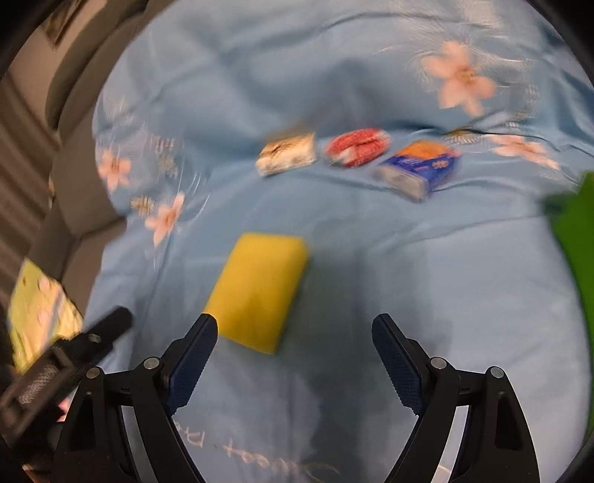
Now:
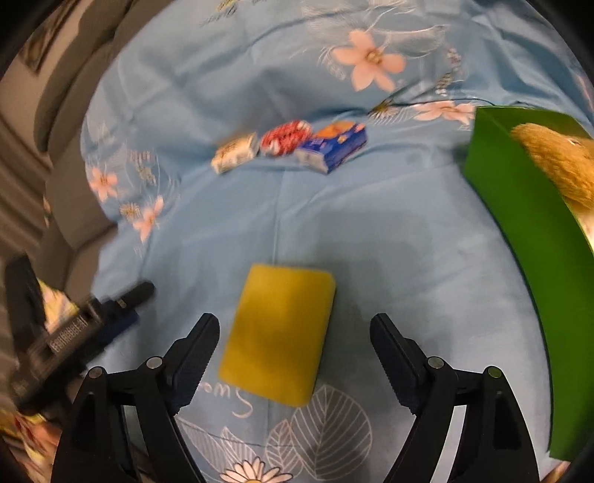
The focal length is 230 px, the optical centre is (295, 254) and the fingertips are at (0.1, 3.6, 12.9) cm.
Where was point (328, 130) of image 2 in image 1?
[415, 148]
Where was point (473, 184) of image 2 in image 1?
[561, 241]
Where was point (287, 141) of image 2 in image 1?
[364, 152]
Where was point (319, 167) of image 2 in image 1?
[411, 192]
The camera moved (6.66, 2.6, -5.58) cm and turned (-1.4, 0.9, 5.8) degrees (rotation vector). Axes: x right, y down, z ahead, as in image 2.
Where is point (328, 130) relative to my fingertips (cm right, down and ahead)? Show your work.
In image 1: (415, 148)
Lens distortion: too large to triangulate
Estimated depth ≈ 23.8 cm
Right of the camera ≈ 3.8 cm
Down from the camera ≈ -14.4 cm
From the fingertips = (right, down, depth) - fingertips = (3.8, -14.4, 23.8) - (0.1, 3.6, 12.9) = (3.7, -18.0, 10.9) cm
Would the fingertips close on that exact spot? no
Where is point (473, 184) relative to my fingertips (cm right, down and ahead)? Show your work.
In image 1: (561, 241)
Lens distortion: too large to triangulate
Estimated depth ≈ 14.8 cm
Right of the camera ≈ 15.5 cm
Down from the camera ≈ -6.1 cm
From the fingertips = (right, down, depth) - fingertips = (15.5, -6.1, 14.8) - (0.1, 3.6, 12.9) = (15.4, -9.7, 1.9) cm
Would the fingertips close on that exact spot? no
